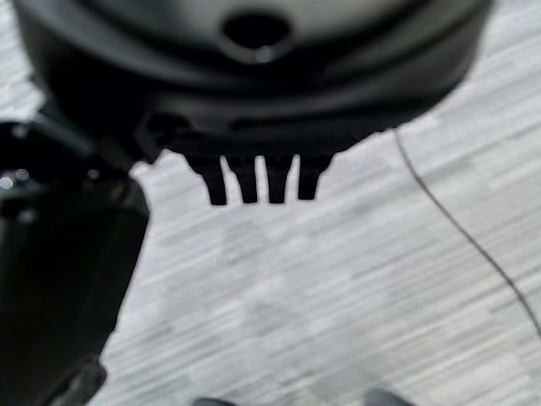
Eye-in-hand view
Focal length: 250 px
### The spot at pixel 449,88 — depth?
Close to 7.2 cm.

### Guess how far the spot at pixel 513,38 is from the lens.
Roughly 73.4 cm from the viewpoint.

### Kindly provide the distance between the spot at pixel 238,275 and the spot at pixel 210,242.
Roughly 12.2 cm.

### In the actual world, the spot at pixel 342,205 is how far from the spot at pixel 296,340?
36.0 cm

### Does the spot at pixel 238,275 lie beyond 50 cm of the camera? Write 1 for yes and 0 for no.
1

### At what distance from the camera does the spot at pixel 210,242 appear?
It's roughly 71.5 cm from the lens.

